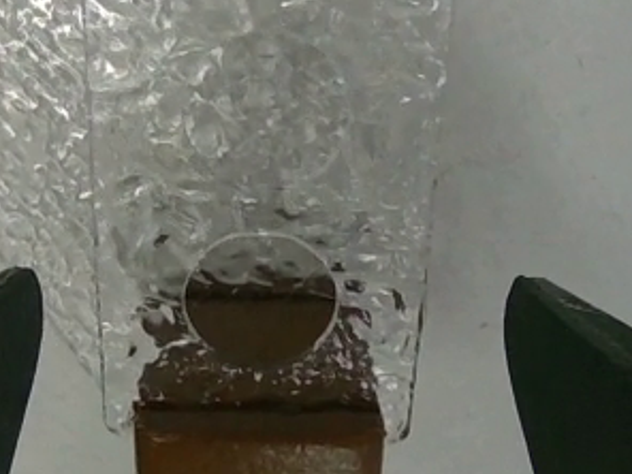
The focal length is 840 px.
> what is distance of the spot at pixel (517, 197) to the camera
Approximately 10.3 in
> what is distance of the spot at pixel (477, 129) to the camera
Approximately 9.9 in
> what is distance of the spot at pixel (530, 167) to the camera
Approximately 10.2 in
> what is distance of the spot at pixel (575, 86) to the camera
Approximately 9.7 in
> what is distance of the spot at pixel (346, 462) to the camera
Approximately 7.9 in
> what is distance of the spot at pixel (30, 90) to the camera
Approximately 9.5 in
> Depth to the spot at pixel (11, 203), please.
Approximately 10.1 in
